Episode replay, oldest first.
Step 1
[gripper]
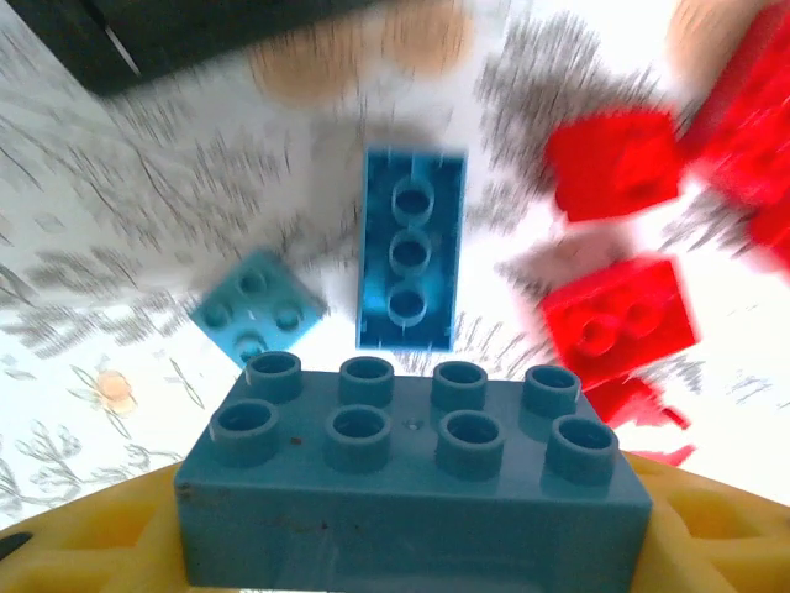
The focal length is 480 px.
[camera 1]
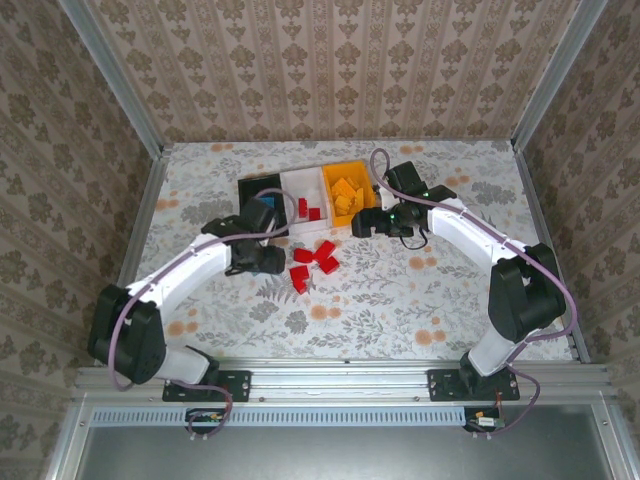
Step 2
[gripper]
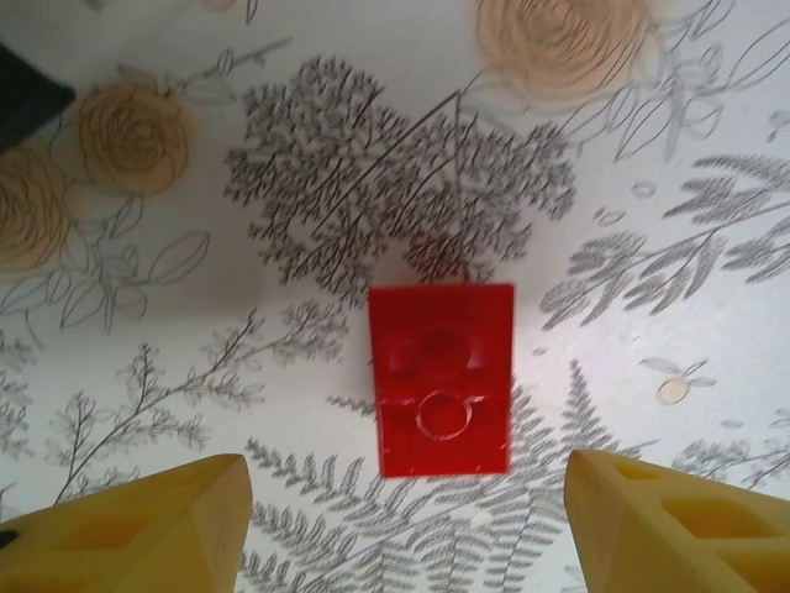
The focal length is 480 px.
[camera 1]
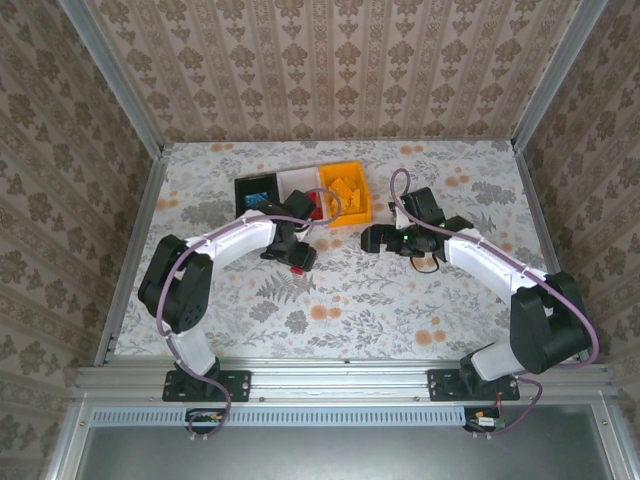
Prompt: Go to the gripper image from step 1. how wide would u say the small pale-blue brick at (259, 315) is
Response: Close to 0.033m.

